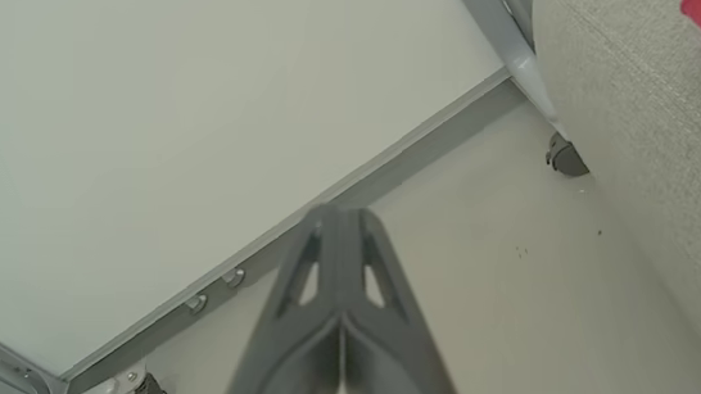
Operator: Along the optical axis, what's the offset from the spot at <636, 26> to the spot at <111, 82>?
A. 65.9 cm
B. 46.8 cm
C. 92.9 cm
D. 130.9 cm
Robot: B. 46.8 cm
Operator: how far between the spot at <23, 176> and the spot at <162, 351>
A. 65.6 cm
B. 39.7 cm
C. 178.9 cm
D. 108.3 cm
Robot: B. 39.7 cm
Operator: Please determine how far apart the spot at <636, 26> and the spot at <108, 186> are.
A. 693.6 cm
B. 331.8 cm
C. 158.7 cm
D. 75.9 cm
Robot: D. 75.9 cm
Operator: What's the length of the vector from the spot at <562, 306> to the spot at <111, 82>?
A. 159.8 cm
B. 99.6 cm
C. 256.5 cm
D. 62.1 cm
Robot: D. 62.1 cm
Operator: Let me know whether the spot at <562, 306> is farther from the camera than 28 cm.
A. Yes
B. No
Robot: A. Yes
Operator: Which has the larger depth value, the spot at <162, 351> or the spot at <23, 176>?
A. the spot at <23, 176>
B. the spot at <162, 351>
Robot: B. the spot at <162, 351>
Operator: Estimate how far from the lens the spot at <68, 162> is.
A. 389.2 cm
B. 87.1 cm
C. 184.1 cm
D. 41.2 cm
Robot: B. 87.1 cm
